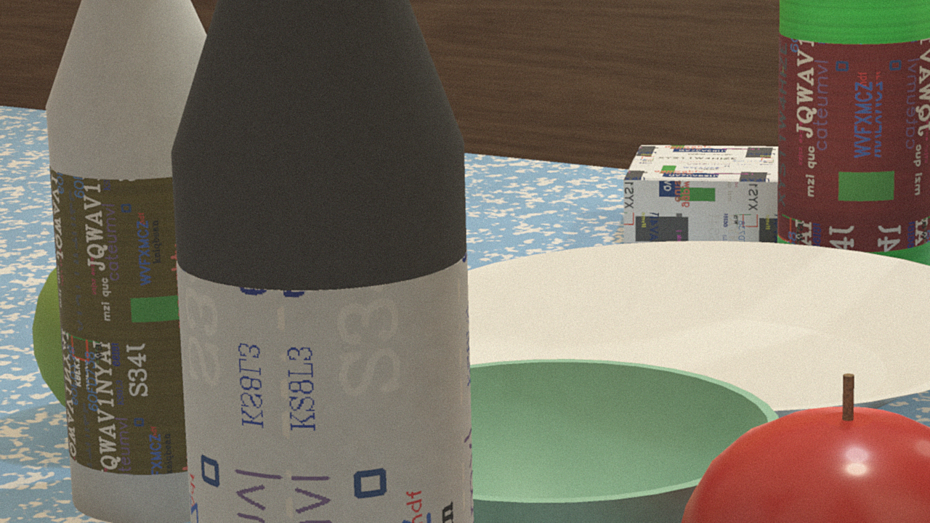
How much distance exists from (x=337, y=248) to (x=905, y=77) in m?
0.458

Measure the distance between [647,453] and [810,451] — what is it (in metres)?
0.145

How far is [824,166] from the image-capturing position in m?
0.882

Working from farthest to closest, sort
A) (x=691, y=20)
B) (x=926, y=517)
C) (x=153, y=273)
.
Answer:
(x=691, y=20), (x=153, y=273), (x=926, y=517)

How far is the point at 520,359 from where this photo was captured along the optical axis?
31.27 inches

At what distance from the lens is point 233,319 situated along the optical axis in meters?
0.467

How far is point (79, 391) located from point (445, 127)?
22.6cm

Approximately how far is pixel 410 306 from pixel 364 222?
0.021m

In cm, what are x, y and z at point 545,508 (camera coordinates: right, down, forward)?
(1.9, 5.8, 55.1)

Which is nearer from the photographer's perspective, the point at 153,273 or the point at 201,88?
the point at 201,88

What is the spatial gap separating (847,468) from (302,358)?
0.399 feet

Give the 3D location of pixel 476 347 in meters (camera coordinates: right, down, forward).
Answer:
(0.004, 0.029, 0.789)

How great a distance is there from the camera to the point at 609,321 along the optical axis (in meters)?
0.838

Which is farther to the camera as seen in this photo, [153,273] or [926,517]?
[153,273]

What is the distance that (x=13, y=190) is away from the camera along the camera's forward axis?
1.096 metres

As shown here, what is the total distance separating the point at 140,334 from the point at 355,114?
0.209 m

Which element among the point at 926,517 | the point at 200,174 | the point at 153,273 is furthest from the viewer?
the point at 153,273

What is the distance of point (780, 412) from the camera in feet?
2.258

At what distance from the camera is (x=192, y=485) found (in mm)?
491

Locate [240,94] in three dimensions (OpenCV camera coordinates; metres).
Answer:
(-0.044, -0.033, 0.460)

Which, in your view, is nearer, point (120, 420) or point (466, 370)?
point (466, 370)

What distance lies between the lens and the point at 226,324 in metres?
0.469

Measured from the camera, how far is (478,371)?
0.658 metres
